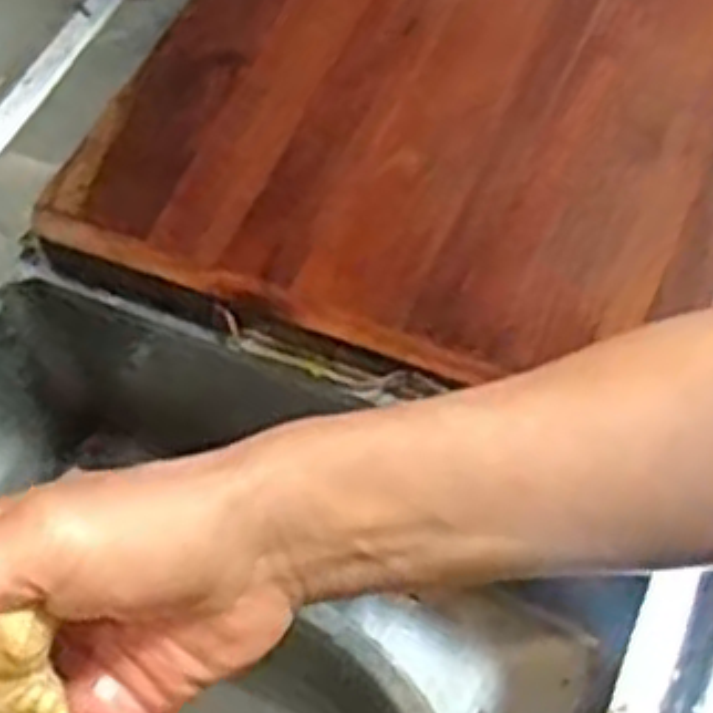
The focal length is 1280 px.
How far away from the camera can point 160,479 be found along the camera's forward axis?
0.343 meters

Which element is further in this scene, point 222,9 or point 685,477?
point 222,9

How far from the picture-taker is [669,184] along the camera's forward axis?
2.462 feet

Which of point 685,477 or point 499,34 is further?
point 499,34

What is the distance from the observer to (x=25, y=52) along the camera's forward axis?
86.0 cm

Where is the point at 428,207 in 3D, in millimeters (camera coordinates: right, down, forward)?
(41, -86, 733)

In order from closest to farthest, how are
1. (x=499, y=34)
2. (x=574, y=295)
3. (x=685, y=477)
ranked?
(x=685, y=477) < (x=574, y=295) < (x=499, y=34)

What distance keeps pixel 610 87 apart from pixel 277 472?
0.503m

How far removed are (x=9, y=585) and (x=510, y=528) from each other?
0.443 ft

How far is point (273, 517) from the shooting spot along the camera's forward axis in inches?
14.05

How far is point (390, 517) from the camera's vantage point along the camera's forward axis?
36.7 centimetres

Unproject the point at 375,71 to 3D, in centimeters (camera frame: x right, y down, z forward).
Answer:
(1.1, -17.7, 78.7)

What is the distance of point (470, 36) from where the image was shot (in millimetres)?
791

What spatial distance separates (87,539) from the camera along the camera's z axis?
33.0 cm

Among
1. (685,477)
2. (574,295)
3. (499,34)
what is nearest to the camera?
(685,477)

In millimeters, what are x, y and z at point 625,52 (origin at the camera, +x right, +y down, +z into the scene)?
(172, -194, 797)

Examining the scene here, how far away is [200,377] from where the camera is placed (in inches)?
33.77

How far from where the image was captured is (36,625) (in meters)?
0.336

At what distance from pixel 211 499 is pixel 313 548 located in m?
0.037

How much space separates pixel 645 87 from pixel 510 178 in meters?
0.119

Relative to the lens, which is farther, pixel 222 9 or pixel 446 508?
pixel 222 9

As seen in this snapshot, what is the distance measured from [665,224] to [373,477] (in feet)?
1.401

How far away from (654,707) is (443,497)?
1.008 ft
